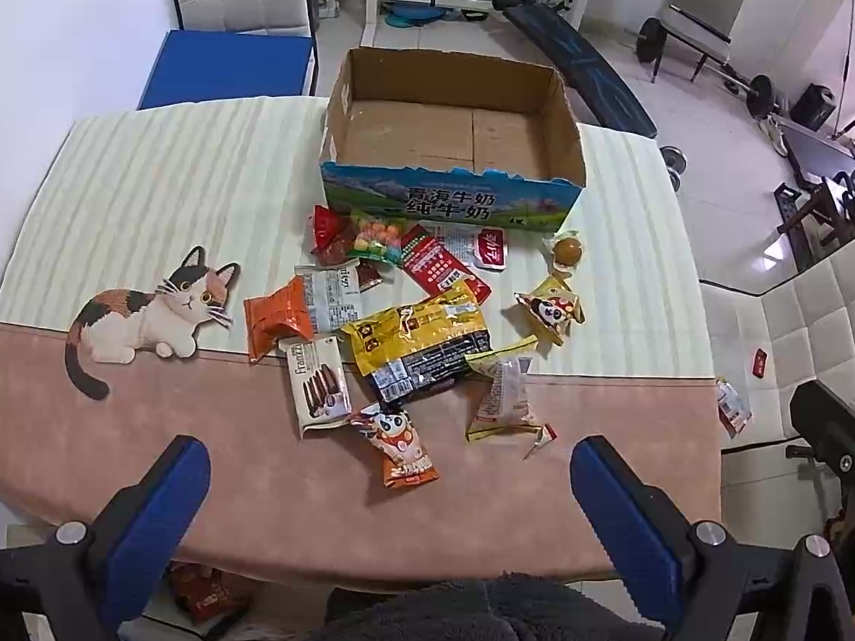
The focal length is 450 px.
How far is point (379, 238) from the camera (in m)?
0.43
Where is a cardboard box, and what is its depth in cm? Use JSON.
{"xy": [426, 132], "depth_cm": 52.5}
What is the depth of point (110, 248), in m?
0.46
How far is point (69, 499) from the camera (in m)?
0.33
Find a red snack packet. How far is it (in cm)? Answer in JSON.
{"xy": [426, 259], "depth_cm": 44.4}
